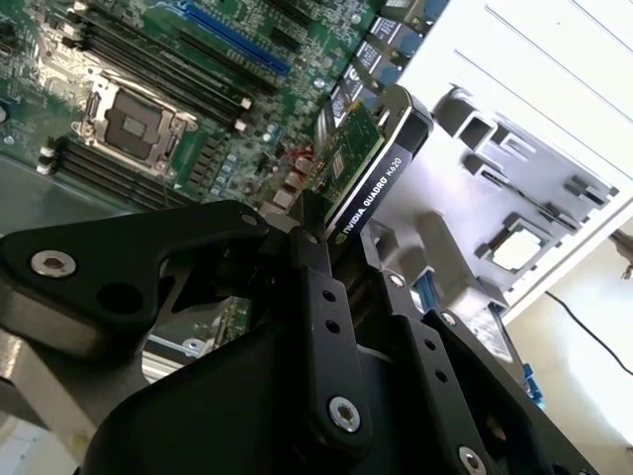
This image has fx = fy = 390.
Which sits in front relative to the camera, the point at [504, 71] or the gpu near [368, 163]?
Measured from the camera, the closer of the point at [504, 71] and the gpu near [368, 163] is the gpu near [368, 163].

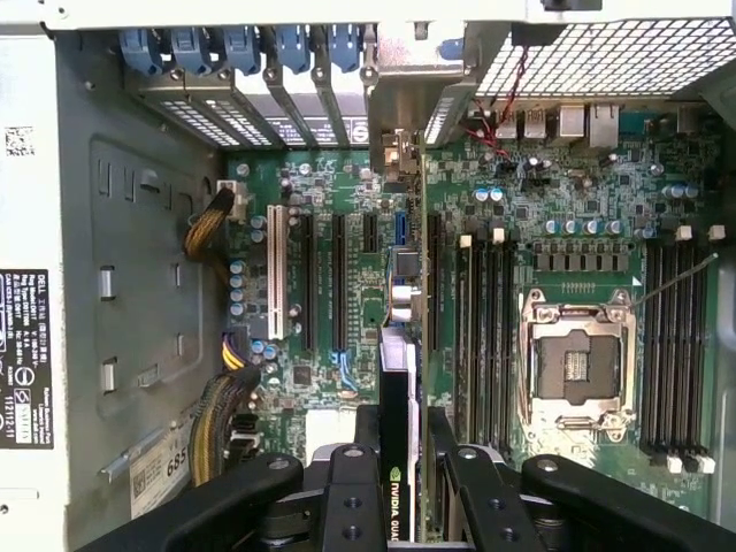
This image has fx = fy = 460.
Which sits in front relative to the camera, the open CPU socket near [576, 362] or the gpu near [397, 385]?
Measured from the camera, the closer of the open CPU socket near [576, 362] and the gpu near [397, 385] is the gpu.

